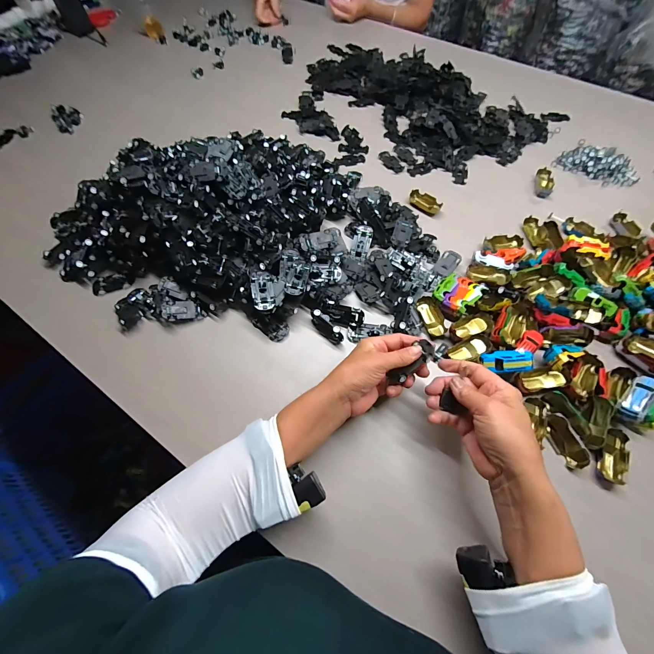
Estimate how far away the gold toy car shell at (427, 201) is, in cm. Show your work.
Edges: (409, 194), (440, 211)
Actual span ≈ 6.7 cm
Apparent span = √((440 - 409)² + (211 - 194)²) = 35 px
Focal length ≈ 310 px
Depth = focal length × actual span / apparent span = 310 × 6.7 / 35 = 59.3 cm
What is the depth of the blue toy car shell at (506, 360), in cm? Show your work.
Edges: (480, 362), (533, 359)
Actual span ≈ 7.3 cm
Apparent span = √((533 - 480)² + (362 - 359)²) = 53 px
Depth = focal length × actual span / apparent span = 310 × 7.3 / 53 = 42.7 cm
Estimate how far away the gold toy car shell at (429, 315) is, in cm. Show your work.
Edges: (422, 297), (441, 337)
Actual span ≈ 6.9 cm
Apparent span = √((441 - 422)² + (337 - 297)²) = 44 px
Depth = focal length × actual span / apparent span = 310 × 6.9 / 44 = 48.6 cm
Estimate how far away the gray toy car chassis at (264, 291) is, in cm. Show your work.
Edges: (259, 271), (265, 311)
Actual span ≈ 6.0 cm
Apparent span = √((265 - 259)² + (311 - 271)²) = 40 px
Depth = focal length × actual span / apparent span = 310 × 6.0 / 40 = 46.5 cm
